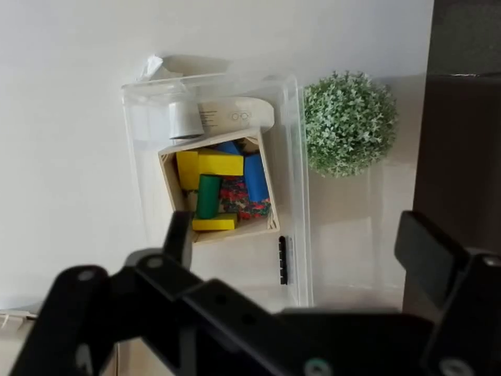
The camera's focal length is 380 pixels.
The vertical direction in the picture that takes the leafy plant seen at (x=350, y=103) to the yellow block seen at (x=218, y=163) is down.
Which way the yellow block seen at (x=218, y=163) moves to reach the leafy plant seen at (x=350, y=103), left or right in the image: right.
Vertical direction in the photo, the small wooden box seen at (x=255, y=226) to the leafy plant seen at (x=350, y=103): up.
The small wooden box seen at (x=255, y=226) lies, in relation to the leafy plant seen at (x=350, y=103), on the left side of it in the image.
